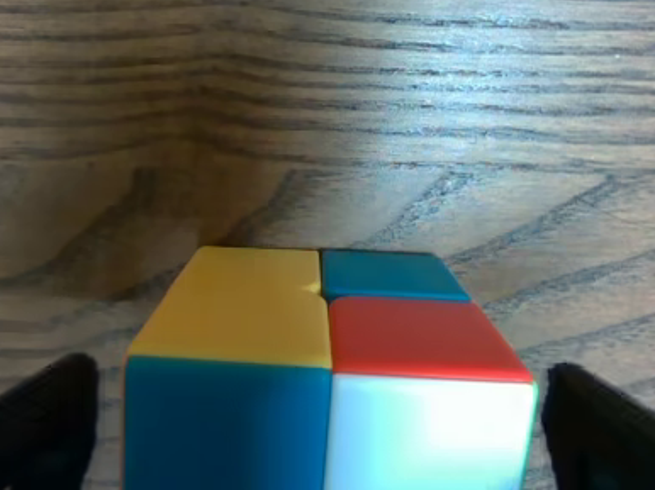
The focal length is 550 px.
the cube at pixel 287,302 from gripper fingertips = 2cm
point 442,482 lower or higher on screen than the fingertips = lower
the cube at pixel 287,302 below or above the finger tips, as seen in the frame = above
